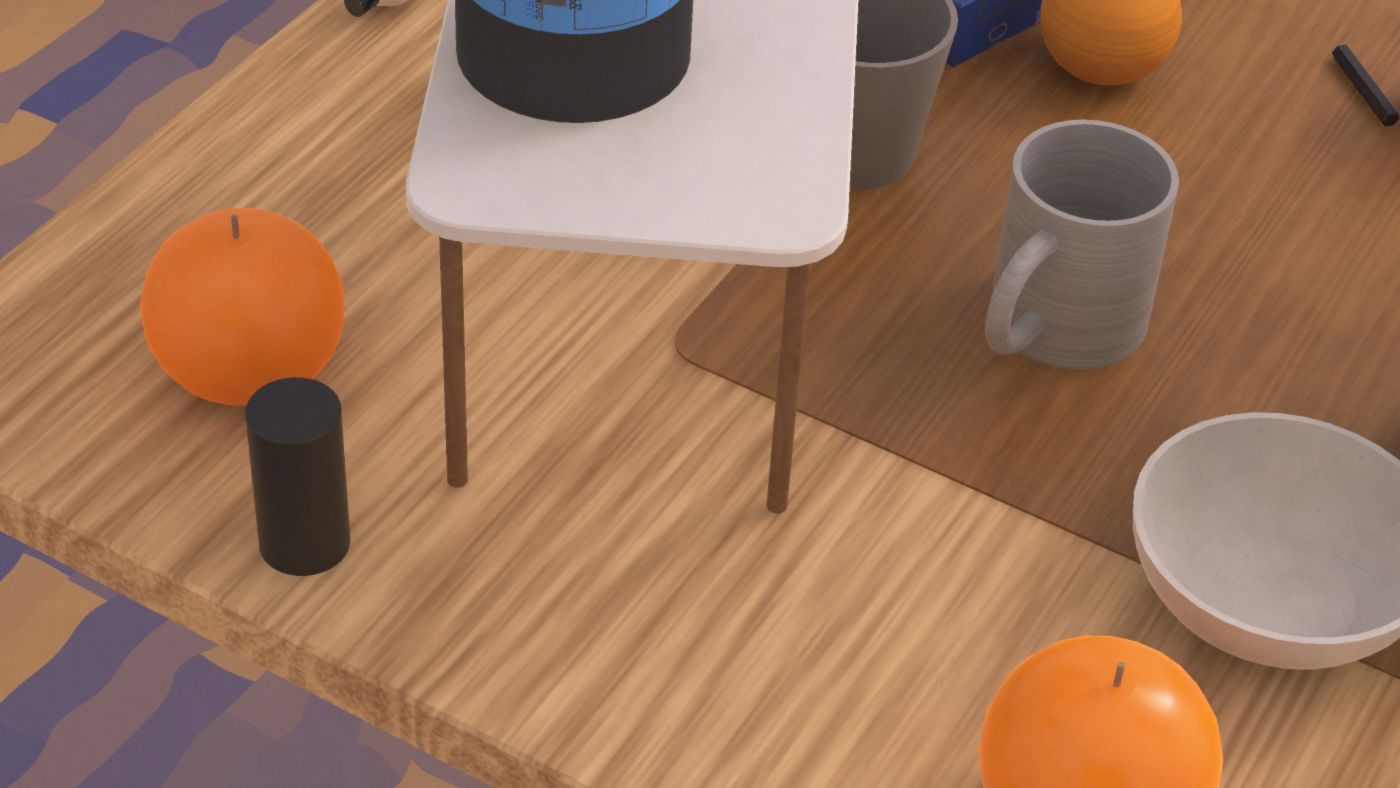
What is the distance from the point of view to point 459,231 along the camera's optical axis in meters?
0.933

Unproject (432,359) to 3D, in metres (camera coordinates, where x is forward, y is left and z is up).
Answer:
(1.101, 0.110, 0.014)

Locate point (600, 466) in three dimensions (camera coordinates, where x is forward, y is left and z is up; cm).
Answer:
(106.2, 3.9, -2.9)

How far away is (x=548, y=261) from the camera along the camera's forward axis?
3.766 ft

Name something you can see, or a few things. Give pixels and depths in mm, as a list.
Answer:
- bowl (1274, 538): 1042 mm

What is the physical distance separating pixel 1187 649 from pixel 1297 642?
61 mm

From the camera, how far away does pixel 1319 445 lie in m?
1.038

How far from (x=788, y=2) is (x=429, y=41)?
10.80 inches

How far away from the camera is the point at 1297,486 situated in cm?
104.4

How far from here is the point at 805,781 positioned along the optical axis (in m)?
0.955

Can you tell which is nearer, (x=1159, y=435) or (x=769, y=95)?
(x=769, y=95)

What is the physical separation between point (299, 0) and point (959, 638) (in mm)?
1766

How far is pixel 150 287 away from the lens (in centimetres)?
104.4

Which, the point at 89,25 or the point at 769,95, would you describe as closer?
the point at 769,95

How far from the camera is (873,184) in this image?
46.75 inches

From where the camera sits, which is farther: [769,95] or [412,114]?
[412,114]

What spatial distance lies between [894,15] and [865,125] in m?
0.064

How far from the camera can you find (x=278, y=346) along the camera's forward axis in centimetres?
103.4
